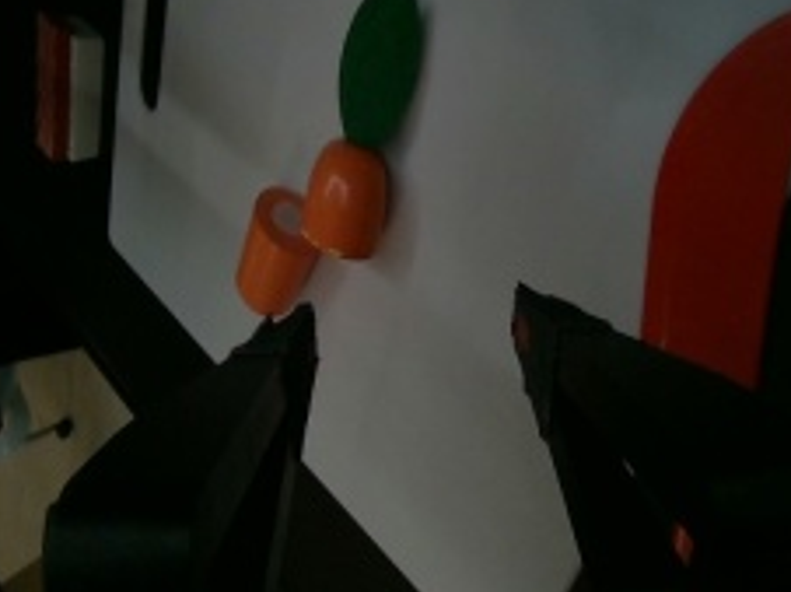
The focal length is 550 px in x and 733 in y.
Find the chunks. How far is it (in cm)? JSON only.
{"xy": [316, 222], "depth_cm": 24.9}
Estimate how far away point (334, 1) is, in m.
0.265
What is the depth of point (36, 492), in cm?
253.9
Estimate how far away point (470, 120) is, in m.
0.232
